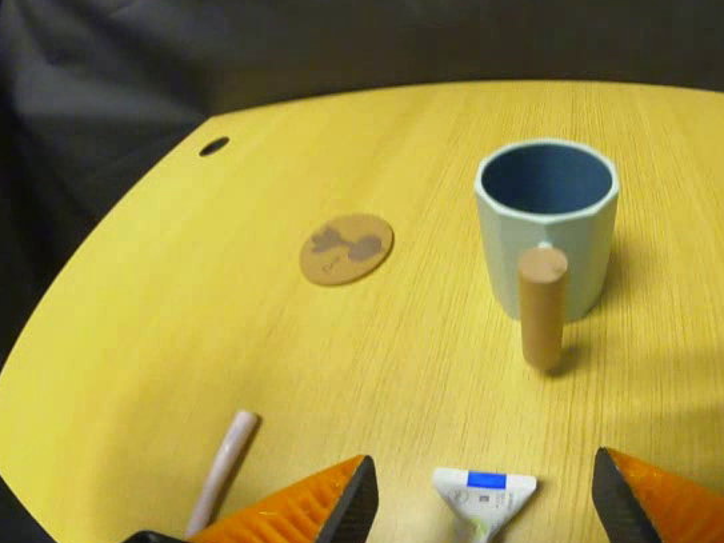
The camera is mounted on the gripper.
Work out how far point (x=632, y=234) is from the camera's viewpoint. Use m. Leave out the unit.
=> 0.280
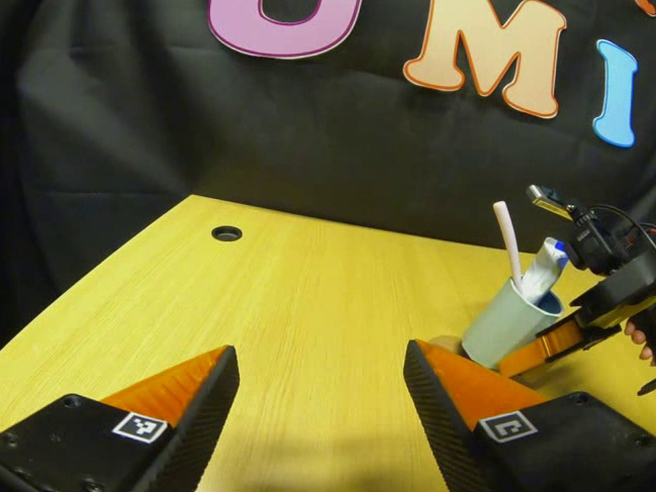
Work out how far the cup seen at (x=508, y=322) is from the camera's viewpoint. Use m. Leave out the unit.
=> 0.298
